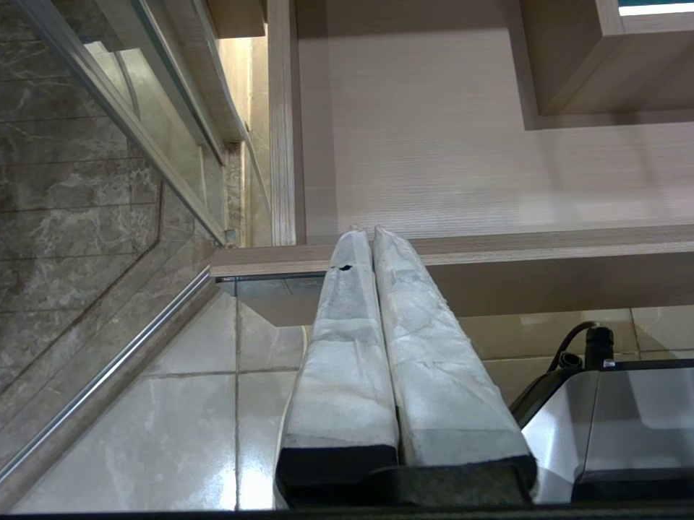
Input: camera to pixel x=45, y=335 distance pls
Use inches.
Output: I'd say 25.4 inches.
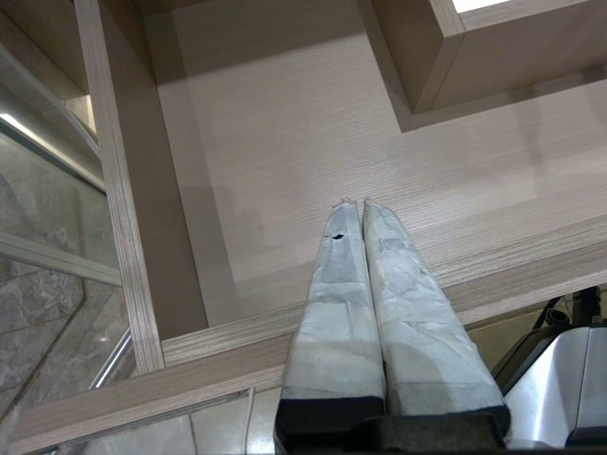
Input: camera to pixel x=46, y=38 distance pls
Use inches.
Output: I'd say 17.0 inches.
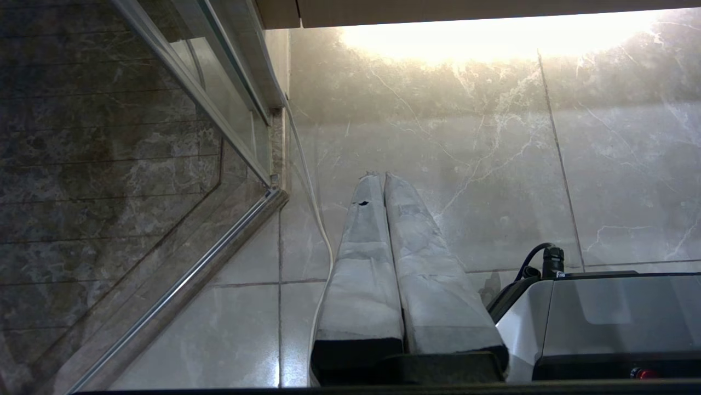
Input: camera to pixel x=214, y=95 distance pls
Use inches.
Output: I'd say 16.5 inches.
